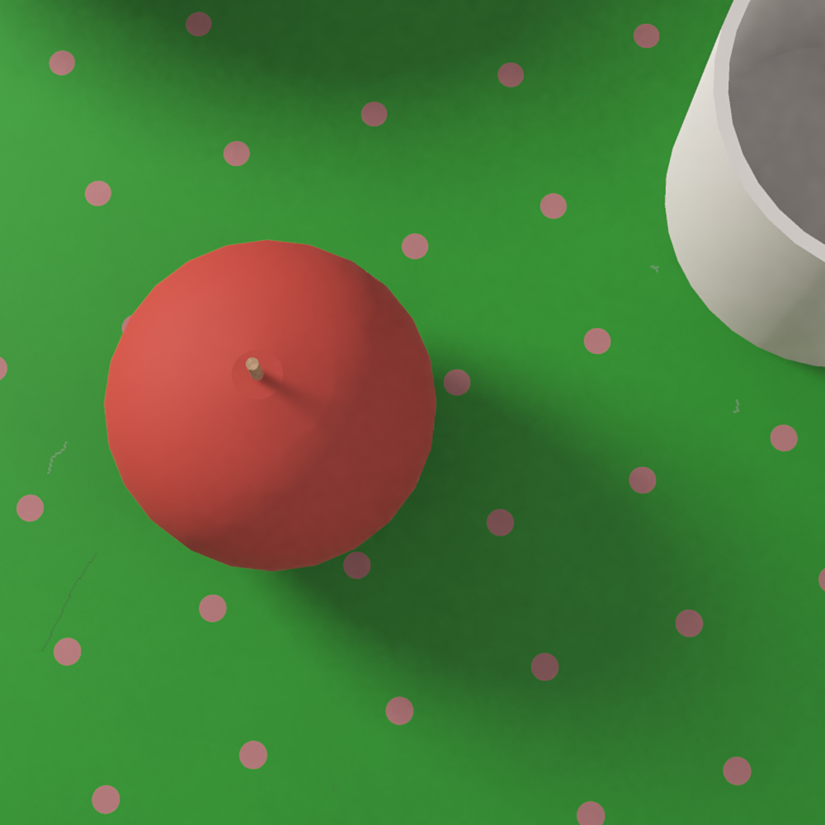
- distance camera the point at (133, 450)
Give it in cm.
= 36.9
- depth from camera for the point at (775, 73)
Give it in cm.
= 43.4
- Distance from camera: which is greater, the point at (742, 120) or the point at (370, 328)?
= point at (742, 120)
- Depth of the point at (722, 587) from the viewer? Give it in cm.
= 41.5
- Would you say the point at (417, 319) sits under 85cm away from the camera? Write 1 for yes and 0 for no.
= 1
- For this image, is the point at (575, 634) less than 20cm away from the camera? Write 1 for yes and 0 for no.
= 0
